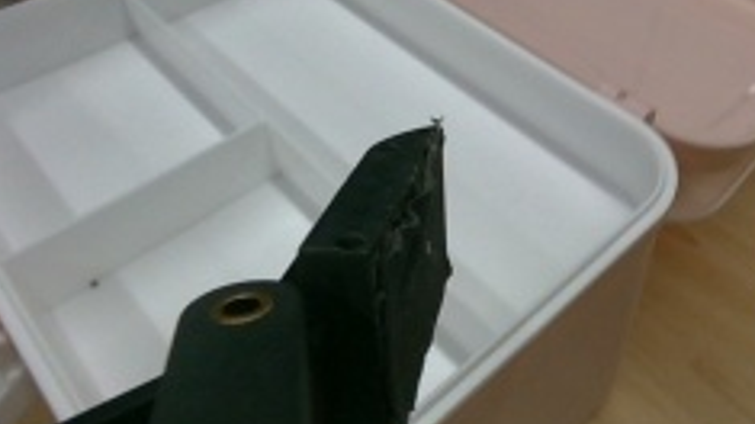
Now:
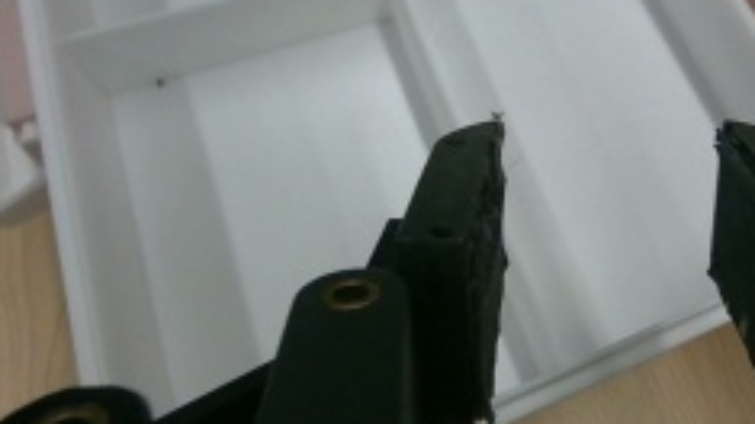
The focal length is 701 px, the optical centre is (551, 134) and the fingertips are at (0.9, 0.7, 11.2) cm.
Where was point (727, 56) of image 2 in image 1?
[556, 112]
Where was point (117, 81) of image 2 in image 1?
[53, 295]
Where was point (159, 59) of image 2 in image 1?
[87, 259]
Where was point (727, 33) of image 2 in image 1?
[546, 88]
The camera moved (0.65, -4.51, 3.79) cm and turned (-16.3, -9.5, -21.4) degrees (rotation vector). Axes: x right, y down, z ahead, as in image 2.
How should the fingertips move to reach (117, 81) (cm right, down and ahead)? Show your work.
Same point in image 1: (53, 295)
Lens distortion: small
With the camera's turn undone = (53, 295) rotated by (16.3, 9.5, 21.4) degrees = (219, -64)
Disparity in y = -64 - 81 = -145 px
Pixels from centre = -64 - 134 = -198 px
Depth = (focal length · move down - pixels from centre · move ahead) / disparity = (701 · (-4.51) - (-198) · 3.79) / (-145) = (-3161.51 - (-750.42)) / (-145) = -2411.09 / (-145) = 16.6 cm
Right of the camera = (x - centre x) · depth / focal length = (117 - 551) · 16.6 / 701 = -10.3 cm
Down from the camera = (y - centre y) · depth / focal length = (81 - 134) · 16.6 / 701 = -1.3 cm
From the fingertips = (right, down, depth) - fingertips = (-10.3, -1.3, 16.6) - (0.9, 0.7, 11.2) = (-11.2, -2.0, 5.4) cm
Between the fingers? no
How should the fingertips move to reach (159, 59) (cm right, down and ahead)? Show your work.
Same point in image 1: (87, 259)
Lens distortion: small
With the camera's turn undone = (87, 259) rotated by (16.3, 9.5, 21.4) degrees = (252, -86)
Disparity in y = -86 - 59 = -145 px
Pixels from centre = -86 - 134 = -220 px
Depth = (focal length · move down - pixels from centre · move ahead) / disparity = (701 · (-4.51) - (-220) · 3.79) / (-145) = (-3161.51 - (-833.8)) / (-145) = -2327.71 / (-145) = 16.1 cm
Right of the camera = (x - centre x) · depth / focal length = (159 - 551) · 16.1 / 701 = -9.0 cm
Down from the camera = (y - centre y) · depth / focal length = (59 - 134) · 16.1 / 701 = -1.7 cm
From the fingertips = (right, down, depth) - fingertips = (-9.0, -1.7, 16.1) - (0.9, 0.7, 11.2) = (-9.9, -2.4, 4.9) cm
Between the fingers? no
